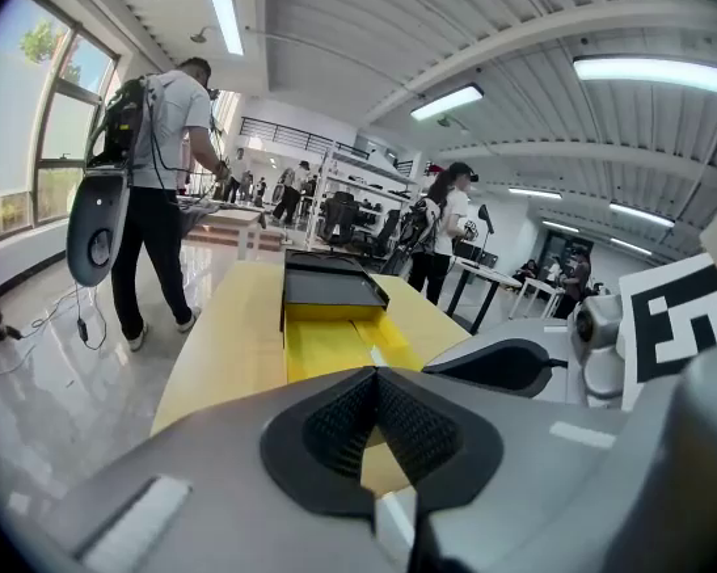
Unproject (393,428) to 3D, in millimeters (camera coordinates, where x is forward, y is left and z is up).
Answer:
(89, -17, -73)

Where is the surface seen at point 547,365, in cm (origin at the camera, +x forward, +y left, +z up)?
(9.5, -12.4, -5.5)

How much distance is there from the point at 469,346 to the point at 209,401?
0.321 m

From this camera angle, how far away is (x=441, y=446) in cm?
6.1

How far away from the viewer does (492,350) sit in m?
0.124

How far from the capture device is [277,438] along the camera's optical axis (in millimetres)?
53

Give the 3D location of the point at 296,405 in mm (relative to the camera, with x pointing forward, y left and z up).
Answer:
(69, 24, -46)

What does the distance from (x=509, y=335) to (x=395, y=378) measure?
103 millimetres

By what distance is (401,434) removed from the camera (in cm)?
8.3

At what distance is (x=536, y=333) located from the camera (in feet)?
0.368

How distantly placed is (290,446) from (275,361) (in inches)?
11.99

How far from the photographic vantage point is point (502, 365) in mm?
123

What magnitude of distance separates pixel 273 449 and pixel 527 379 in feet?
0.535

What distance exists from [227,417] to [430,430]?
0.254 ft

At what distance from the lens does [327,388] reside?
0.082 meters

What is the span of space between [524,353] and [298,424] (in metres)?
0.147

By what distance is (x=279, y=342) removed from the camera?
1.192ft

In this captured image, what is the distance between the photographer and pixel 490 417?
0.053 m
